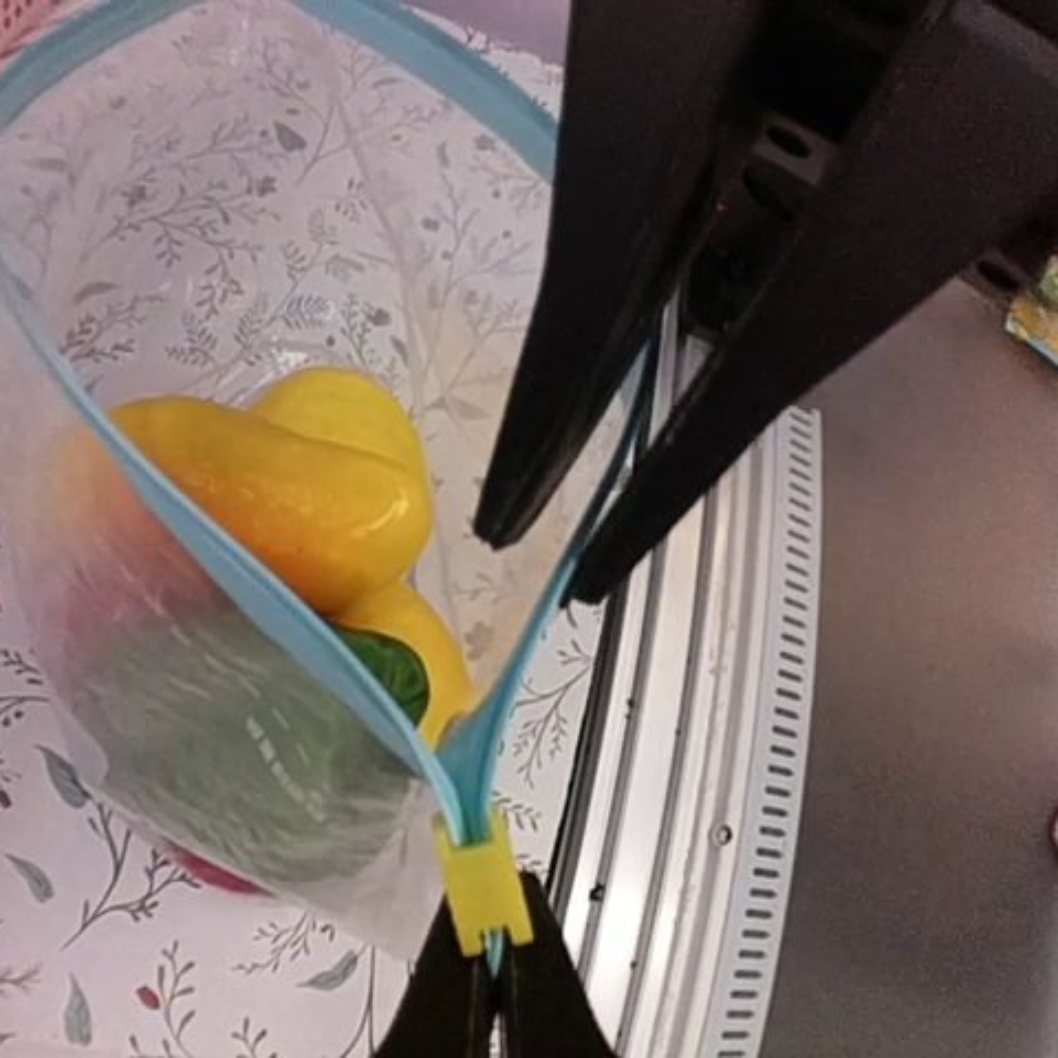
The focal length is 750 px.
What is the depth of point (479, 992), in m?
0.066
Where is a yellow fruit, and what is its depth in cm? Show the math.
Location: (325, 512)
Edges: (203, 401), (402, 575)
Span in the image = √((402 − 203)² + (575 − 401)²) = 264 px
Actual span ≈ 7.6 cm
Distance from the camera = focal length × actual span / span in the image = 750 × 7.6 / 264 = 21.6 cm
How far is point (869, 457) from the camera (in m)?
0.481
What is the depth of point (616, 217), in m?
0.070
